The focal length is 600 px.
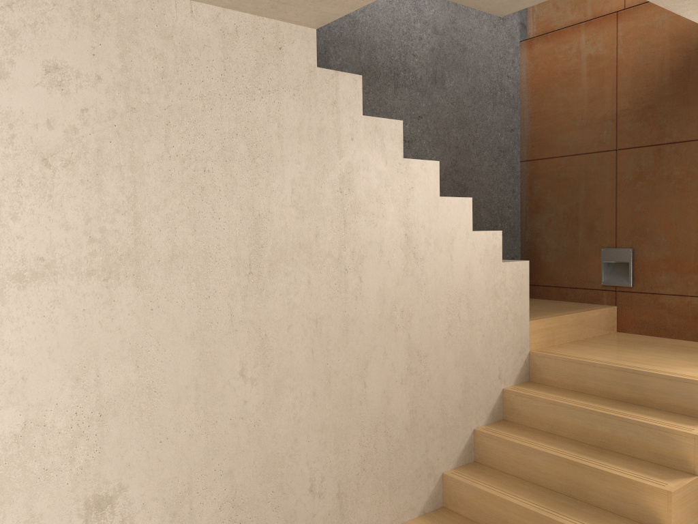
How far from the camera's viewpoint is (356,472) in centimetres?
281

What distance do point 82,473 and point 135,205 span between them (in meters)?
0.94

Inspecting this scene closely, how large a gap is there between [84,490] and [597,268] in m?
3.55

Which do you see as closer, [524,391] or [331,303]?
[331,303]

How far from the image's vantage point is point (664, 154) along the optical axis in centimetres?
390

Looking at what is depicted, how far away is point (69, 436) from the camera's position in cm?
204

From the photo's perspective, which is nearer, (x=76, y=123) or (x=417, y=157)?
(x=76, y=123)

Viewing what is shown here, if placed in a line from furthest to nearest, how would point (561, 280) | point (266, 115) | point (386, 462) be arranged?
1. point (561, 280)
2. point (386, 462)
3. point (266, 115)

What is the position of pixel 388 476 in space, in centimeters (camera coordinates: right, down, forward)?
(19, 104, 293)

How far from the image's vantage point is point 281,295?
253cm

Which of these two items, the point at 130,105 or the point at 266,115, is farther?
the point at 266,115

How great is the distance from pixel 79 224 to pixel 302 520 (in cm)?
156

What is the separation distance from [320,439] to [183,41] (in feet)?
5.68

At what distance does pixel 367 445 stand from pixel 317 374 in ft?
1.53

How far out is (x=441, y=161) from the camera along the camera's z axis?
167 inches

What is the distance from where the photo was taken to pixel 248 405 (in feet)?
8.04

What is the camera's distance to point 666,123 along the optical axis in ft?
12.7

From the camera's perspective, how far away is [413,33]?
404 centimetres

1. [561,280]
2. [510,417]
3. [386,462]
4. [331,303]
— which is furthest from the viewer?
[561,280]

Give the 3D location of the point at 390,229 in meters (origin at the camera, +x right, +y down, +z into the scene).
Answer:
(0.20, -0.15, 2.89)

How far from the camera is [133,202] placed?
2147mm

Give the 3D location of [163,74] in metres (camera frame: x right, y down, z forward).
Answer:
(-0.67, -0.68, 2.20)

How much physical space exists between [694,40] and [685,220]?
111 cm
